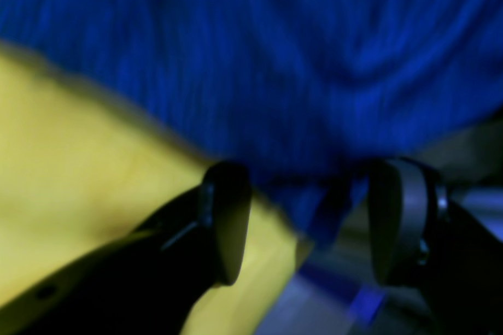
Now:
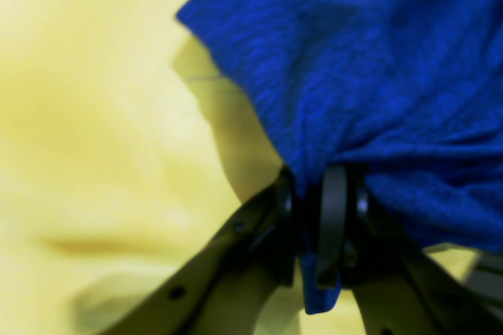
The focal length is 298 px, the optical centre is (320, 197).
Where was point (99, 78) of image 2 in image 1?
out of view
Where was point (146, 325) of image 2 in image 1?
on the gripper
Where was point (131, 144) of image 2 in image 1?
out of view
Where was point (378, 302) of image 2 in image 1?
on the gripper
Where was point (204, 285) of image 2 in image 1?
on the gripper
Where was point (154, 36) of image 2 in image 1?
out of view
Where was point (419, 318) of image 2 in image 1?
on the gripper
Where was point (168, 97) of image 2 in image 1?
out of view
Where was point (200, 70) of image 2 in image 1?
out of view
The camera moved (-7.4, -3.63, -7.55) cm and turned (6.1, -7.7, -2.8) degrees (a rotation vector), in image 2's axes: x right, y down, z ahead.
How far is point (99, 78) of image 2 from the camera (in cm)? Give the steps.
Same point in image 1: out of view, so can't triangulate
Estimated depth ≈ 10.9 cm
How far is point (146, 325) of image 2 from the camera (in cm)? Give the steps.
Same point in image 1: it moves with the camera, so can't triangulate
Estimated depth ≈ 5.3 cm
